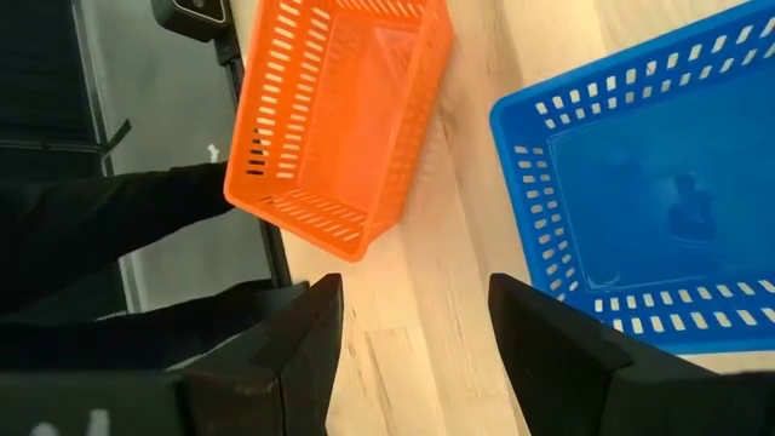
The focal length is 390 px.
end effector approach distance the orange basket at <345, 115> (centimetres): 19
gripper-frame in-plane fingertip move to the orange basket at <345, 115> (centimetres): 4 left / 3 up
